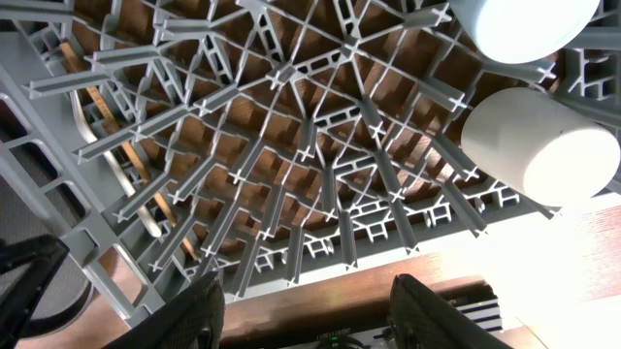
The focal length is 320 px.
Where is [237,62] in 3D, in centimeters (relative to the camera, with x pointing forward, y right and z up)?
(27.7, -6.2, 9.8)

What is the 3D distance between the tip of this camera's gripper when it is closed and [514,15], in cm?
17.9

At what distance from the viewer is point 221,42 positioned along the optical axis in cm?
26.8

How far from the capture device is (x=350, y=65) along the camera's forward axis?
0.274 metres

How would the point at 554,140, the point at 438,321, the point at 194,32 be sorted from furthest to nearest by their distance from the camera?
the point at 194,32 > the point at 554,140 > the point at 438,321

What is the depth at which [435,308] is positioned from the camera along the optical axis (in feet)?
0.227

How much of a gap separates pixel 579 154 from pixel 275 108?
0.734ft

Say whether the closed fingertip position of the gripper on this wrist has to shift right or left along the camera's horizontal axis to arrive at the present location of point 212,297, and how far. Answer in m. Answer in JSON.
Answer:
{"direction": "left", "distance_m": 0.025}

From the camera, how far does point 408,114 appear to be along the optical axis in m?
0.276

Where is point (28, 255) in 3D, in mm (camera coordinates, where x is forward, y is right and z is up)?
(216, -193, -56)

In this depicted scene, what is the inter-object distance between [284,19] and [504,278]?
1.238ft

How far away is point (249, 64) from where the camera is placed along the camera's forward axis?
10.95 inches

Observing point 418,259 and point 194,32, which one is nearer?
point 194,32

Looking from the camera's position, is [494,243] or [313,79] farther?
[494,243]

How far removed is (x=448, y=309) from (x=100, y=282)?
30.3 cm

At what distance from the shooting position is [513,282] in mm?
377

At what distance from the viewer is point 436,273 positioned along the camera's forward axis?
37.7 cm

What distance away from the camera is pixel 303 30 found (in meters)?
0.253

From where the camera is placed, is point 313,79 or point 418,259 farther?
point 418,259

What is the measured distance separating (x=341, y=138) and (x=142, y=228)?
0.770ft

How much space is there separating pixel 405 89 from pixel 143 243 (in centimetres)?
31.1

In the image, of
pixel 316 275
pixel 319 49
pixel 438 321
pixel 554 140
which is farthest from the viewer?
pixel 316 275

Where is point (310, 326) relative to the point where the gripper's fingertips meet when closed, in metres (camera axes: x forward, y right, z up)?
(0.333, 0.005, -0.172)

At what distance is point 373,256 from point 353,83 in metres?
0.177

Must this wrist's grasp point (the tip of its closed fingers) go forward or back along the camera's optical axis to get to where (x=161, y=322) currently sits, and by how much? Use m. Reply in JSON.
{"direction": "back", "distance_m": 0.032}

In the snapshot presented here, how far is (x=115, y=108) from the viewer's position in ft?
0.979

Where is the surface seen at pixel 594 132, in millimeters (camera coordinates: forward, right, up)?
(191, 175, 26)
